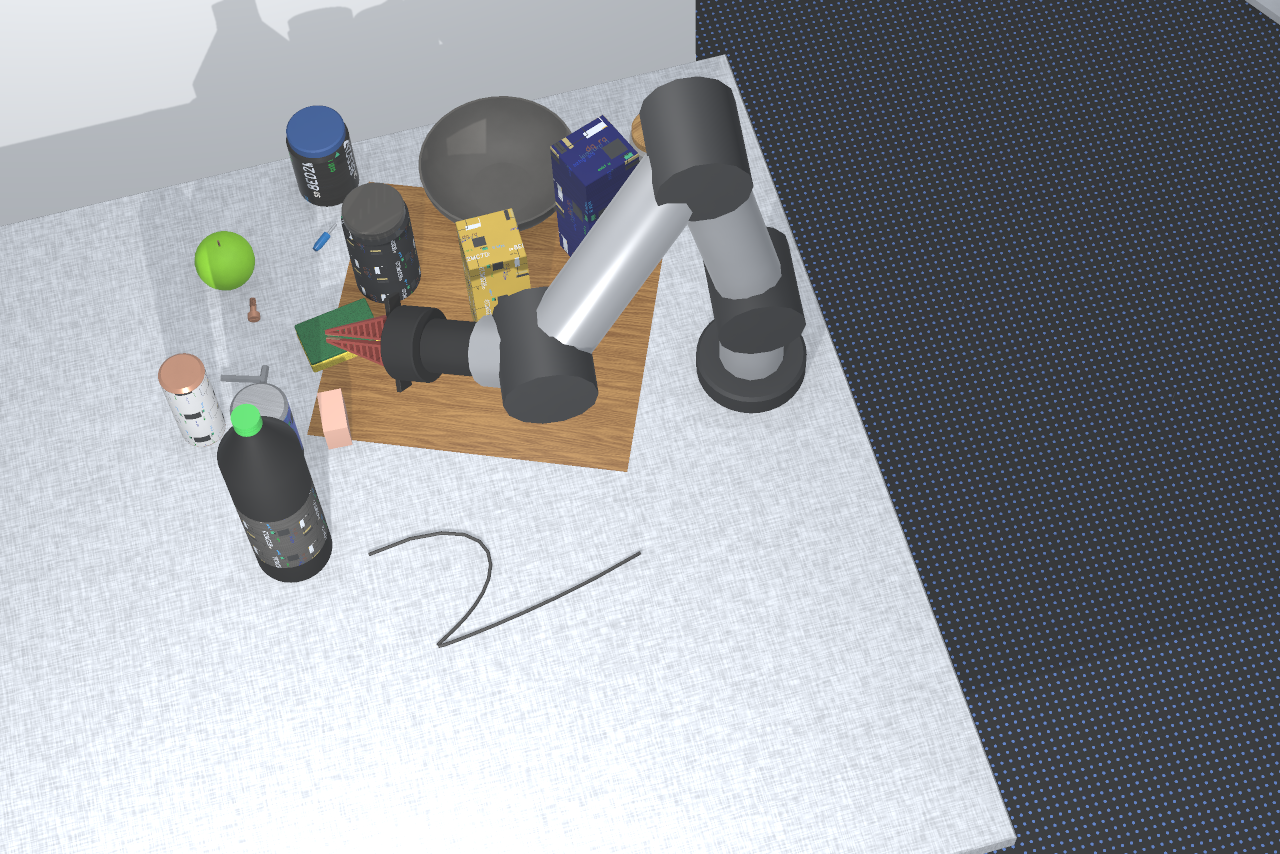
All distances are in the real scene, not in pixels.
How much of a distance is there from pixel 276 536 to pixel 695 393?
0.531 metres

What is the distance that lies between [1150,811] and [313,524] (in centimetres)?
149.3

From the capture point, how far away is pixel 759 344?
2508mm

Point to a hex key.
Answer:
[248, 378]

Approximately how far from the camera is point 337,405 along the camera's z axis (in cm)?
259.8

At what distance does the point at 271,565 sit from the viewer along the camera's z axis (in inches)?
98.62

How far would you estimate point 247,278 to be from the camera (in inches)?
106.51

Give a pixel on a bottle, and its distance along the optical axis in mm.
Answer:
[274,495], 2354 mm

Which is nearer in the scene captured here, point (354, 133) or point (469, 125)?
point (469, 125)

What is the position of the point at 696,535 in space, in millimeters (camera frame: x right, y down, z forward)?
(65, 124, 2554)

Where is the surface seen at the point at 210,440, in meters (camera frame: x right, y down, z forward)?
(-0.502, 0.016, 2.614)

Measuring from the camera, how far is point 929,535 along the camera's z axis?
3559 mm

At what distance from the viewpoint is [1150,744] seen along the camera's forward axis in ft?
11.097

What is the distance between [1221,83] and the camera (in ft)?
13.024

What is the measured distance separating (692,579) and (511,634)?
0.700ft

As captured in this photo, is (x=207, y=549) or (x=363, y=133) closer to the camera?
(x=207, y=549)

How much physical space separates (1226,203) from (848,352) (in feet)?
2.368

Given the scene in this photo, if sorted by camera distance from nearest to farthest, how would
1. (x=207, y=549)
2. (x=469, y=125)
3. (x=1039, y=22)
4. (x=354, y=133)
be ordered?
(x=207, y=549), (x=469, y=125), (x=354, y=133), (x=1039, y=22)

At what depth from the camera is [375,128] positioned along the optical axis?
3.110 meters
